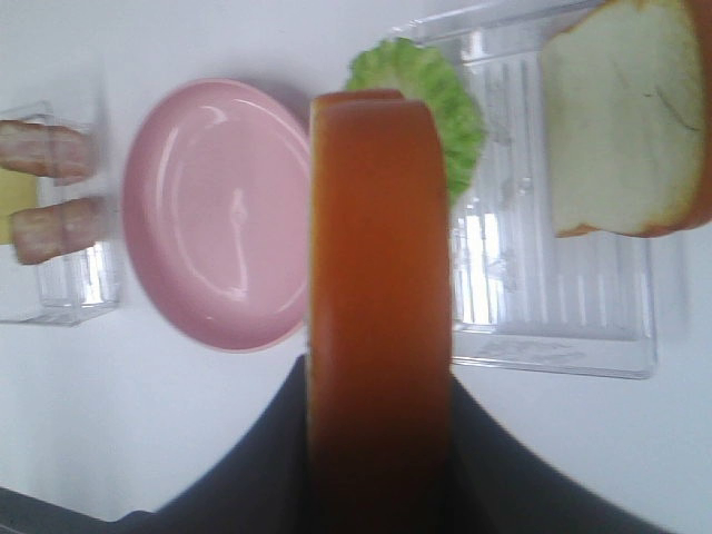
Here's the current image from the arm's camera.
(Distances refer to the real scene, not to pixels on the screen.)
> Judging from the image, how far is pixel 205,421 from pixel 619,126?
Approximately 0.404 m.
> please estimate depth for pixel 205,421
Approximately 0.491 m.
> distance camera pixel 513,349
Approximately 0.357 m.
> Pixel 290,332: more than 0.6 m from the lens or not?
No.
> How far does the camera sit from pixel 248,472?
Approximately 0.075 m.
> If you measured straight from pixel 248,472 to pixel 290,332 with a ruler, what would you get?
Approximately 0.327 m.
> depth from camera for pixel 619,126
Approximately 0.252 m.
